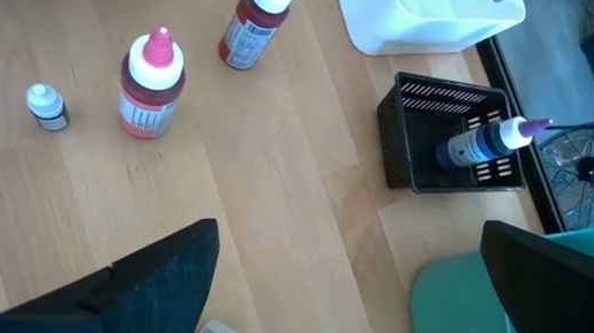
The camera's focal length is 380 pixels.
### Which half of a mirrored copy of this photo contains the tiny white-capped bottle located at (45, 101), right or left?
A) left
B) right
B)

### Which side edge of the image, left or right, would the black basket located at (431, 107) reach if pushed sideways along the longest route out?
A) left
B) right
A)

### Moving the black basket located at (431, 107) away from the photo's centre by pushing: which side is the pusher on, right or left?
A) left
B) right
A)

